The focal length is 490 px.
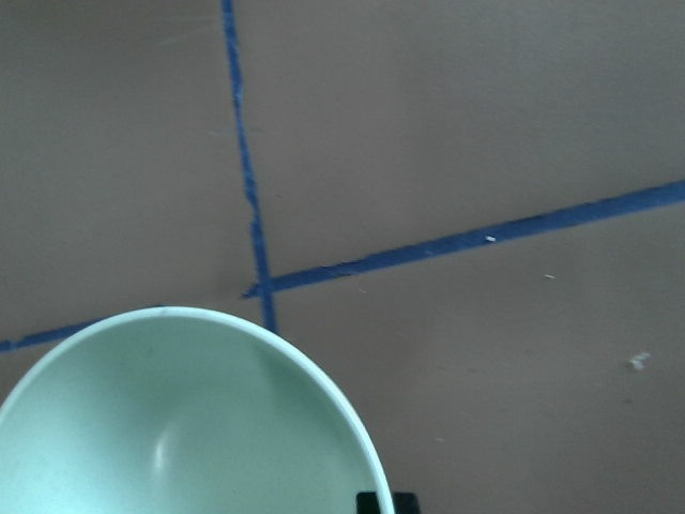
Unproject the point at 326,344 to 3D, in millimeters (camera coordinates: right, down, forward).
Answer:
(-11, 56, 309)

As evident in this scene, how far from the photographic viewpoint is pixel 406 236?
11.57 inches

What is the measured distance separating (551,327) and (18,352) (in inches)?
17.13

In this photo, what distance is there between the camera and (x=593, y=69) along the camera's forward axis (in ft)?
0.848

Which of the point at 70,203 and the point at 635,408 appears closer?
the point at 635,408

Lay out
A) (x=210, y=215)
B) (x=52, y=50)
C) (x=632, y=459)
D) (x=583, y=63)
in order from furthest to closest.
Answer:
(x=52, y=50), (x=210, y=215), (x=583, y=63), (x=632, y=459)

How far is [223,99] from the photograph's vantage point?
36.2 cm

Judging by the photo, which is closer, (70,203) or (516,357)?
(516,357)

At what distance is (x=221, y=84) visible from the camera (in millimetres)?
364

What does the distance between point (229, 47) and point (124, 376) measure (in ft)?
0.883

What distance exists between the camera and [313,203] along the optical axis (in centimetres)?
32.2

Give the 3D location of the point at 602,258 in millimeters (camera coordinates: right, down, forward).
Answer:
(130, 2, 250)

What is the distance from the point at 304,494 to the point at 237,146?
0.246 metres

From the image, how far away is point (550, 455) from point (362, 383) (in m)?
0.108

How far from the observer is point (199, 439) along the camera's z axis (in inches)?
7.56

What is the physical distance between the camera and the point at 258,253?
33.7 cm

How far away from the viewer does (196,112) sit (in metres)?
0.371

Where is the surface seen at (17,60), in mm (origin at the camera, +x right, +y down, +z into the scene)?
(-313, -187, 473)

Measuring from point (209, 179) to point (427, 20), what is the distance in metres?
0.183

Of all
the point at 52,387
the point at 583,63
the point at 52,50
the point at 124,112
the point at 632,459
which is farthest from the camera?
the point at 52,50

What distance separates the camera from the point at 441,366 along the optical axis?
0.279 meters

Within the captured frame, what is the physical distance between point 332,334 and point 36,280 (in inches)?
11.43

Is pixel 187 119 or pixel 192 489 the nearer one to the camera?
pixel 192 489
